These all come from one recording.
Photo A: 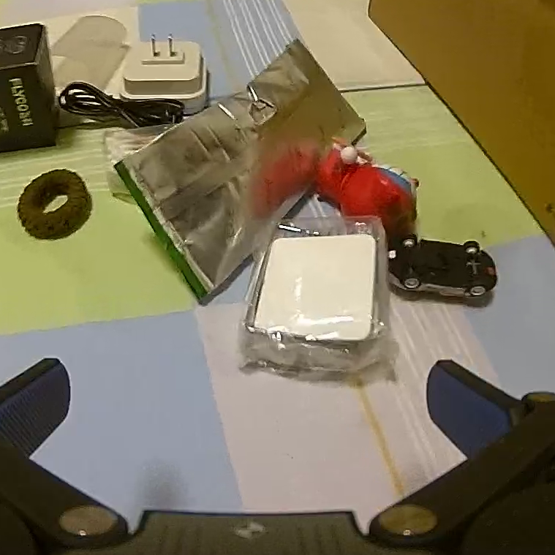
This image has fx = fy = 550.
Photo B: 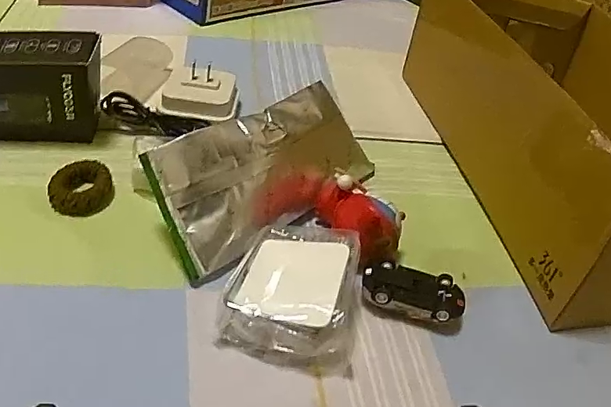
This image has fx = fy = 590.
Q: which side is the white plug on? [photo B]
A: left
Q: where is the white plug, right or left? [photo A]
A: left
